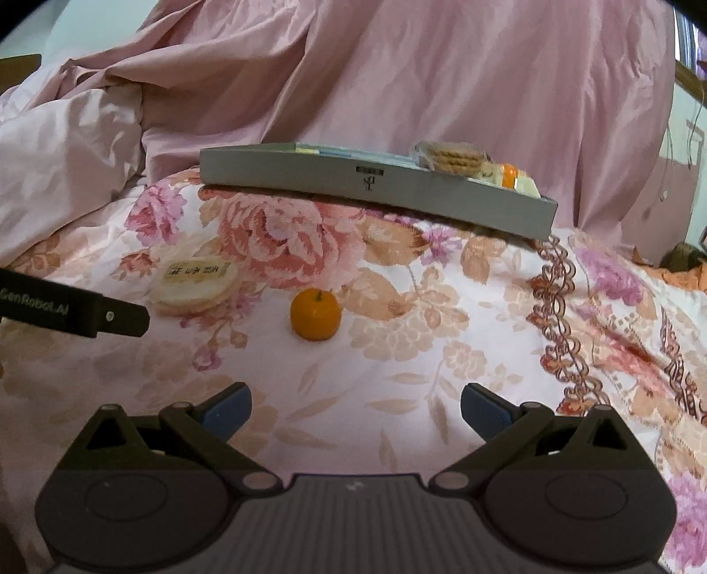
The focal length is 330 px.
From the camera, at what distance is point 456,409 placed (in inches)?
7.18

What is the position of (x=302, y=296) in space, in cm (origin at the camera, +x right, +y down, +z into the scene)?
(-3.7, -0.7, 22.1)

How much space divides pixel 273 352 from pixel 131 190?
0.38 m

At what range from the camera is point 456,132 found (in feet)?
1.53

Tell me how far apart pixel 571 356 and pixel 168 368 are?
0.978 ft

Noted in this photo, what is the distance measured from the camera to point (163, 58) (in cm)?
26.9

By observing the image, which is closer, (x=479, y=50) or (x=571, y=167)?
(x=479, y=50)

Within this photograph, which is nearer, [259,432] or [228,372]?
[259,432]

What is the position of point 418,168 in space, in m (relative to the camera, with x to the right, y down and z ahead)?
(0.049, -0.111, 0.242)

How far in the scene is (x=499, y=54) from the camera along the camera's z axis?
1.230 ft

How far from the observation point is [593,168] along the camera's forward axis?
47.3cm

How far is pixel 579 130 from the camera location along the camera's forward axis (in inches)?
18.85

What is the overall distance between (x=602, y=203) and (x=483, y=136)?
27.9 cm

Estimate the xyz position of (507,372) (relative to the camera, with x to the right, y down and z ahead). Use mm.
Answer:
(107, 47, 211)

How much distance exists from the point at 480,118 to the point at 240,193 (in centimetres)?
41.0

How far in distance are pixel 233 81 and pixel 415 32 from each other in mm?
329

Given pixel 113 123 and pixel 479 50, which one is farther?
pixel 479 50

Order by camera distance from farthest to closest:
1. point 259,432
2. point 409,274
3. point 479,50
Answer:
point 479,50
point 409,274
point 259,432

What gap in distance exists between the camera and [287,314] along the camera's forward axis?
9.38 inches

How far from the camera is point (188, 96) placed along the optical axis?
354mm

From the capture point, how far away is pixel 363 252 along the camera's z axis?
0.28m

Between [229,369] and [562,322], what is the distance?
0.919ft

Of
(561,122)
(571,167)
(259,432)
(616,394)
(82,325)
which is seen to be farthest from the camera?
(571,167)
